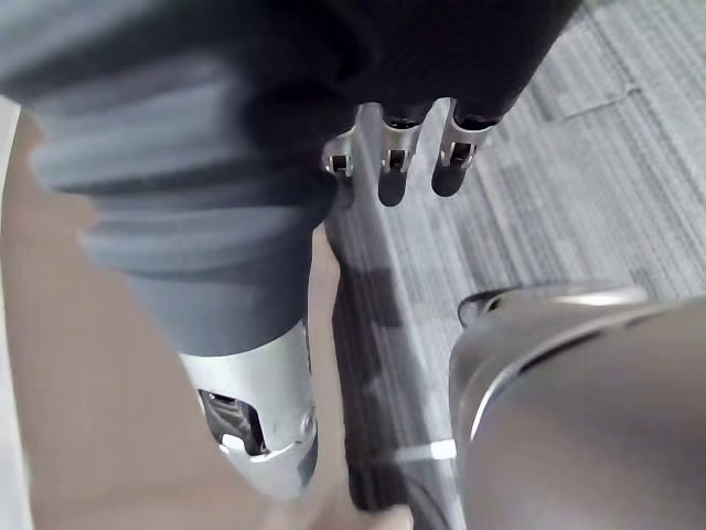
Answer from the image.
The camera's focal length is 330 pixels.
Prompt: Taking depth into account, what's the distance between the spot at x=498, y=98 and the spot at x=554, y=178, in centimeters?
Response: As the crow flies, the spot at x=498, y=98 to the spot at x=554, y=178 is 67.0 centimeters.

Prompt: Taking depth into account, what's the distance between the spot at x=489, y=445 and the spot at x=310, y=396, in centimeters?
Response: As the crow flies, the spot at x=489, y=445 to the spot at x=310, y=396 is 5.6 centimeters.

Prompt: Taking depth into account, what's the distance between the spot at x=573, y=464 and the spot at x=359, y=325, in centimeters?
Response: As the crow flies, the spot at x=573, y=464 to the spot at x=359, y=325 is 59.2 centimeters.

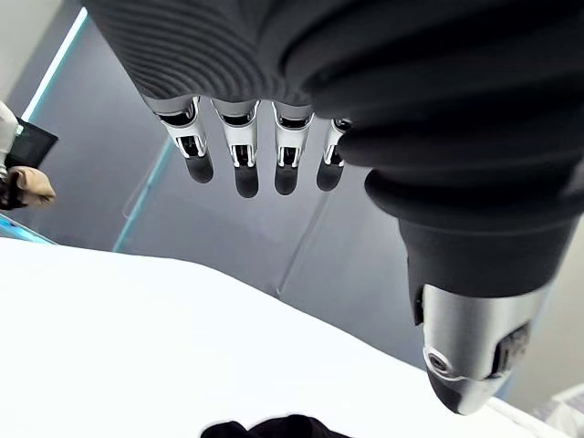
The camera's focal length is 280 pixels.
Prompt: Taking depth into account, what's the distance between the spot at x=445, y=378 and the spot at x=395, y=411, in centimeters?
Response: As the crow flies, the spot at x=445, y=378 to the spot at x=395, y=411 is 44.2 centimeters.

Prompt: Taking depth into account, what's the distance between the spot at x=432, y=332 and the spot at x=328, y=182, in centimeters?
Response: As the crow flies, the spot at x=432, y=332 to the spot at x=328, y=182 is 12.7 centimeters.

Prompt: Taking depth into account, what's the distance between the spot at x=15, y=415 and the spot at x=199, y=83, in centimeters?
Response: As the crow flies, the spot at x=15, y=415 to the spot at x=199, y=83 is 24.1 centimeters.

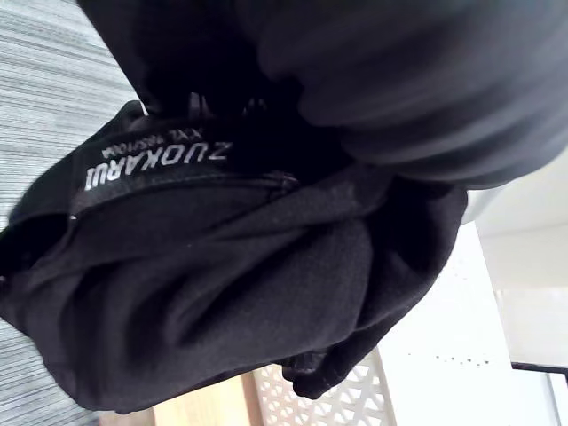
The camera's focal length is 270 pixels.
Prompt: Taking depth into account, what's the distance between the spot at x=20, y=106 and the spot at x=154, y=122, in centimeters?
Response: As the crow flies, the spot at x=20, y=106 to the spot at x=154, y=122 is 68.8 centimeters.

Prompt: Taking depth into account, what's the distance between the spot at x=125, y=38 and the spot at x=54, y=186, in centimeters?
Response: As the crow flies, the spot at x=125, y=38 to the spot at x=54, y=186 is 4.5 centimeters.

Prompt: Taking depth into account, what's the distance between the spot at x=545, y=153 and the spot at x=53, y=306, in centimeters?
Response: As the crow flies, the spot at x=545, y=153 to the spot at x=53, y=306 is 12.4 centimeters.

